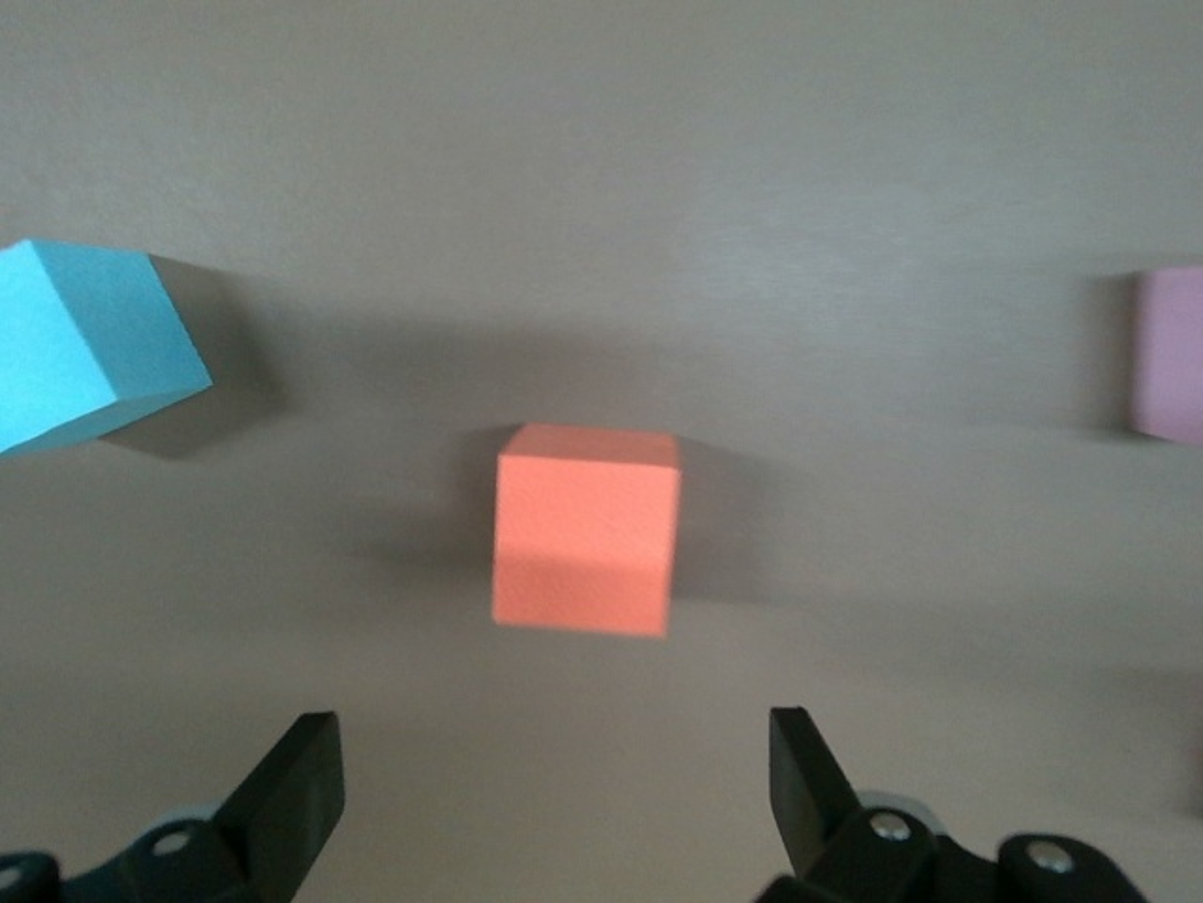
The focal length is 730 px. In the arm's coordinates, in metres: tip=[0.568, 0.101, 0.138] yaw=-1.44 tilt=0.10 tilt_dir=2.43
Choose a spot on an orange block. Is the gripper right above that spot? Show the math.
Orange block: at (585, 529)
Spot straight below the gripper: (586, 601)
Offset right in the picture ≈ 0.000 m
Offset up in the picture ≈ 0.024 m
Picture right, in the arm's axes = (cos(yaw), sin(yaw)) = (cos(-1.44), sin(-1.44)) = (0.130, -0.991)
Picture up, in the arm's axes = (-sin(yaw), cos(yaw)) = (0.991, 0.130)
Move = offset right × picture right + offset up × picture up = 0.000 × (0.130, -0.991) + 0.024 × (0.991, 0.130) = (0.024, 0.003) m
Goal = tip + move = (0.568, 0.101) + (0.024, 0.003) = (0.592, 0.104) m
Distance to move = √(0.024² + 0.003²) = 0.024 m
Lined up (within 0.02 m)? 0.024 ≥ 0.02, so no
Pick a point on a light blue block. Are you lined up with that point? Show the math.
Light blue block: at (85, 339)
Spot straight below the gripper: (586, 601)
Offset right in the picture ≈ -0.171 m
Offset up in the picture ≈ 0.084 m
Picture right, in the arm's axes = (cos(yaw), sin(yaw)) = (cos(-1.44), sin(-1.44)) = (0.130, -0.991)
Picture up, in the arm's axes = (-sin(yaw), cos(yaw)) = (0.991, 0.130)
Move = offset right × picture right + offset up × picture up = -0.171 × (0.130, -0.991) + 0.084 × (0.991, 0.130) = (0.061, 0.180) m
Goal = tip + move = (0.568, 0.101) + (0.061, 0.180) = (0.629, 0.281) m
Distance to move = √(0.061² + 0.180²) = 0.190 m
Lined up (within 0.02 m)? 0.190 ≥ 0.02, so no
